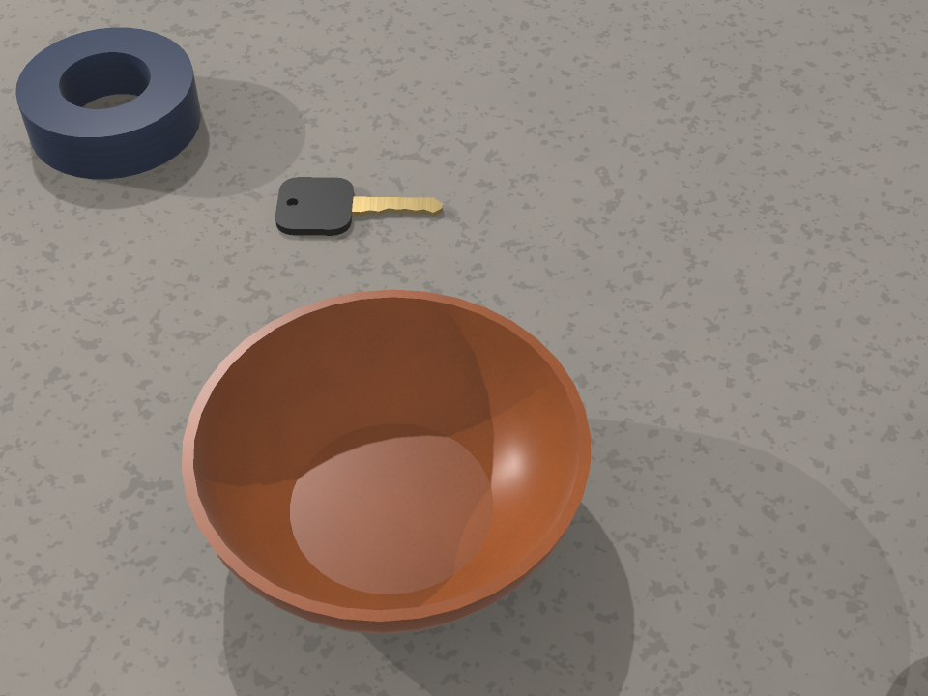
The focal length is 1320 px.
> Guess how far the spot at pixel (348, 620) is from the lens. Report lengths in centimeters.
31.3 cm.
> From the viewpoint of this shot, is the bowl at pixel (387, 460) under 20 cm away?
No.
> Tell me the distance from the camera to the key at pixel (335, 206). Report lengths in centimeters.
Estimated at 45.0 cm.
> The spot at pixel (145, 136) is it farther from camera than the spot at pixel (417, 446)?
Yes.
